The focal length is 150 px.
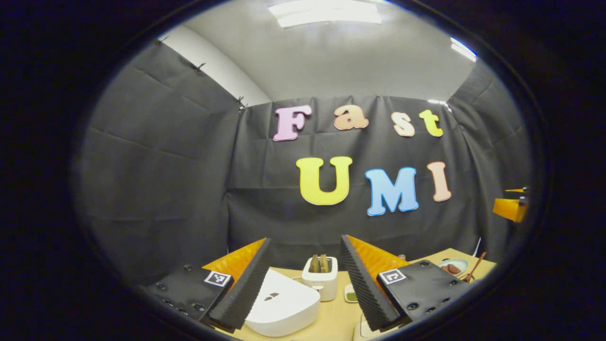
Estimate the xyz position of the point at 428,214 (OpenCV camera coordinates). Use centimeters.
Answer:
(64.1, 24.6, 56.1)

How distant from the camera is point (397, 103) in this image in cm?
69.6

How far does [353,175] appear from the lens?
677 millimetres

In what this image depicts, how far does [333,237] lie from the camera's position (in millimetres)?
641

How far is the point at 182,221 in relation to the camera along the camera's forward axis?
19.31 inches

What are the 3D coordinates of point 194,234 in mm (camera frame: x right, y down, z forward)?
(-528, 334, 528)

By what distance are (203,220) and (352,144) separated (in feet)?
2.842

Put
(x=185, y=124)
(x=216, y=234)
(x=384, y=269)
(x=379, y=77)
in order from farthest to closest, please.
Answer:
(x=379, y=77) → (x=216, y=234) → (x=185, y=124) → (x=384, y=269)

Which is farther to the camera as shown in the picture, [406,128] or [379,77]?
[379,77]

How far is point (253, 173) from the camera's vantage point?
737mm

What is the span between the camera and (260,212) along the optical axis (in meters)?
0.702

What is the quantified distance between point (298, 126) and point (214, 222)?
733mm

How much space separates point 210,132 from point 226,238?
2.244 ft

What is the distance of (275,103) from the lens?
0.810 m

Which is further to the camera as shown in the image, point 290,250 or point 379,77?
point 379,77

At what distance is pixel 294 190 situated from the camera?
0.698 meters

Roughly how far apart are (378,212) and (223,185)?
2.680ft
